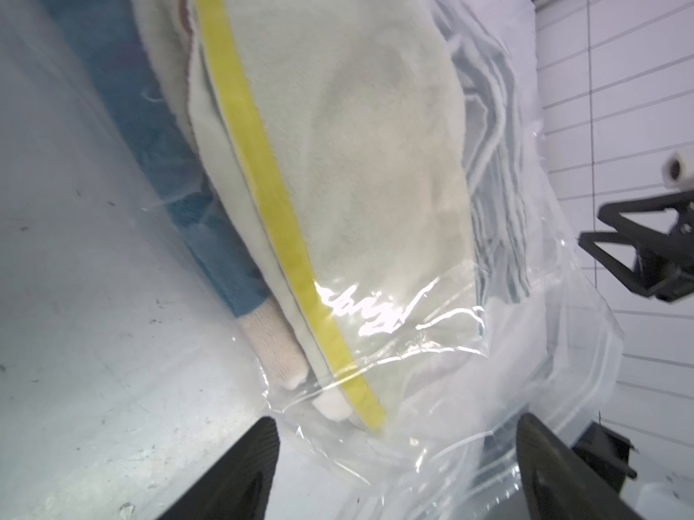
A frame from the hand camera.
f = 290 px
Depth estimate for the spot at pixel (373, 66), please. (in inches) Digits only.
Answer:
6.2
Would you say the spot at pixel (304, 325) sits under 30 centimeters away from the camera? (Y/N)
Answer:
Y
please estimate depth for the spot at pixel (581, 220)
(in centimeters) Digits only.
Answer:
55.7
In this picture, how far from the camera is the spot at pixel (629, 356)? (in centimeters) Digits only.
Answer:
51.0
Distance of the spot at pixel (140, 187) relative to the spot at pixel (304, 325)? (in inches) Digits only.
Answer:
3.9
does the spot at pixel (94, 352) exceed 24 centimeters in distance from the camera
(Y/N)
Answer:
N
